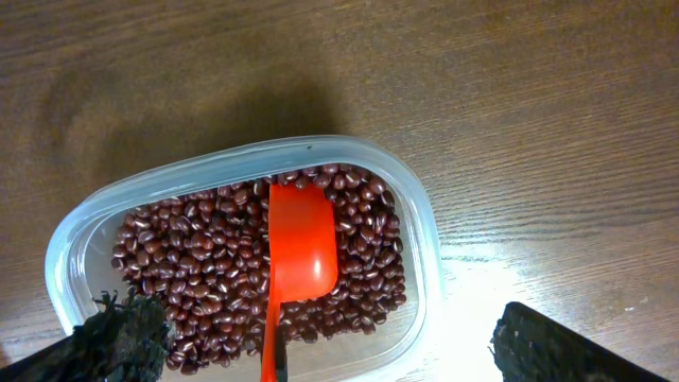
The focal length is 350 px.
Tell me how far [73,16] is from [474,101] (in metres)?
0.226

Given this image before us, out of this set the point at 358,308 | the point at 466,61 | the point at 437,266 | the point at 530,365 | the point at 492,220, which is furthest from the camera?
the point at 492,220

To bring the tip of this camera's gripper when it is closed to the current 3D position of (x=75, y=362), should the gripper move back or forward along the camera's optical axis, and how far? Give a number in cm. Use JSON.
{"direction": "back", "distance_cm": 3.2}

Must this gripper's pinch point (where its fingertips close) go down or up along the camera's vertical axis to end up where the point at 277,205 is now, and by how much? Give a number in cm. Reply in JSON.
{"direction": "up", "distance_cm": 2.8}

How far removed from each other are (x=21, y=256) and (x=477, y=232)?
0.287 metres

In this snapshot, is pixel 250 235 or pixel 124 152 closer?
pixel 250 235

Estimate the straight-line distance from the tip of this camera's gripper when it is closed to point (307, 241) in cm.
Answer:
5.4

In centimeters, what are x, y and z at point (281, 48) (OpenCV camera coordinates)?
(-3.0, -7.9, 19.0)

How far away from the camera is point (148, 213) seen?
158 millimetres

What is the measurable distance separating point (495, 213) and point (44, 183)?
0.906 ft

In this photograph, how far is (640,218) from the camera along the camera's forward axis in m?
0.224

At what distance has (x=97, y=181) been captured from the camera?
203 millimetres

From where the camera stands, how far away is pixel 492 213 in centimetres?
21.8

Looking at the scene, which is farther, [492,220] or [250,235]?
[492,220]

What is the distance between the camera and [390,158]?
0.440ft

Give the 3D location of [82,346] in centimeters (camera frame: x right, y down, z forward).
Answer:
(-4.9, 3.0, 6.5)

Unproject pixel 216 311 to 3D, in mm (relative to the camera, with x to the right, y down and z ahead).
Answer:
(-59, 60, 169)

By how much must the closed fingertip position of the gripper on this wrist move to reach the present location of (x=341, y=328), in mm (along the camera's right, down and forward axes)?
(3, 37, 83)

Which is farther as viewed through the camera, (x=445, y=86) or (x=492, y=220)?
(x=492, y=220)

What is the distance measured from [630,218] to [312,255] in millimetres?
217

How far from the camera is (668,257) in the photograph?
23.2cm

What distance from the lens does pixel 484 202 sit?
0.708 ft

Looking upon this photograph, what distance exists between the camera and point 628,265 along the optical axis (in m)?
0.232

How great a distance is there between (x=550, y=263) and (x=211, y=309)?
0.213m

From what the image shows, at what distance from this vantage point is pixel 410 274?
0.556 feet

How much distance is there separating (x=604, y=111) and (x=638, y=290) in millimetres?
130

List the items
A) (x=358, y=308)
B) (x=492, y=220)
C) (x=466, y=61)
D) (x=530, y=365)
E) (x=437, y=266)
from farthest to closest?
1. (x=492, y=220)
2. (x=466, y=61)
3. (x=358, y=308)
4. (x=437, y=266)
5. (x=530, y=365)
